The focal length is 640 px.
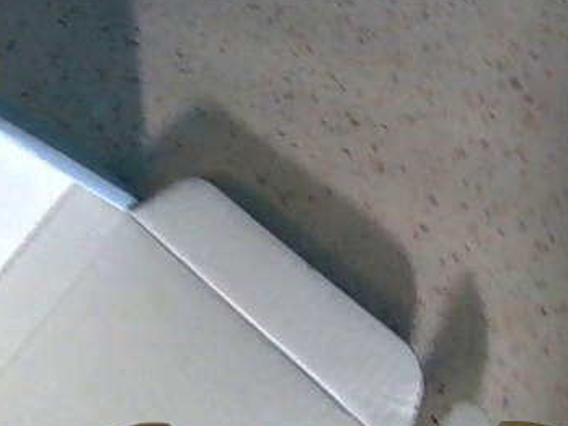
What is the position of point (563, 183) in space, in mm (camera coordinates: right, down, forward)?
(93, -10, 207)

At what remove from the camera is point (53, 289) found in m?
0.251

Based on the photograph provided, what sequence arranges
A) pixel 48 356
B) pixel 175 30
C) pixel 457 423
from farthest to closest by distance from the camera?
pixel 175 30
pixel 48 356
pixel 457 423

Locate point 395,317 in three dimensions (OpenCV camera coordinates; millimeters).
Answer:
(37, 35, 210)

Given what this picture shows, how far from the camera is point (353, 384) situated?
20.7cm

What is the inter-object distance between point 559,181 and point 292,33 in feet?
0.386

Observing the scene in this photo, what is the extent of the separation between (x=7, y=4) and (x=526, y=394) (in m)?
0.281

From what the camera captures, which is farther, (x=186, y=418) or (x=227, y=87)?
(x=227, y=87)

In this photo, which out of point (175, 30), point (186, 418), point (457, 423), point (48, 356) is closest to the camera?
point (457, 423)

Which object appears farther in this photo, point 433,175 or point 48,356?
point 48,356

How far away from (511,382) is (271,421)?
7.8 centimetres

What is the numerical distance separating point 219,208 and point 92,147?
0.216ft

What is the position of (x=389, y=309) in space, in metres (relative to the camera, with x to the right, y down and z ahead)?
(0.035, 0.032, 0.212)

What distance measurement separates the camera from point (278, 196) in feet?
0.775

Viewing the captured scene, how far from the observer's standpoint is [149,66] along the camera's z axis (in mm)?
272

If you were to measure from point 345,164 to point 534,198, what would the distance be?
0.220ft

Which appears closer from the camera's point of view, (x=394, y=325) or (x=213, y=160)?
(x=394, y=325)

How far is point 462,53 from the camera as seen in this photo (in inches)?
9.14

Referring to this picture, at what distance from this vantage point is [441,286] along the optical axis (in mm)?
209

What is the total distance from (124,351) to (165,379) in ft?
0.065

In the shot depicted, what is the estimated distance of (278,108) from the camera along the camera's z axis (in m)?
0.248

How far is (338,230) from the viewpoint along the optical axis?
0.225 metres

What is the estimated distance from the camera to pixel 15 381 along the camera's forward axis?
244 millimetres
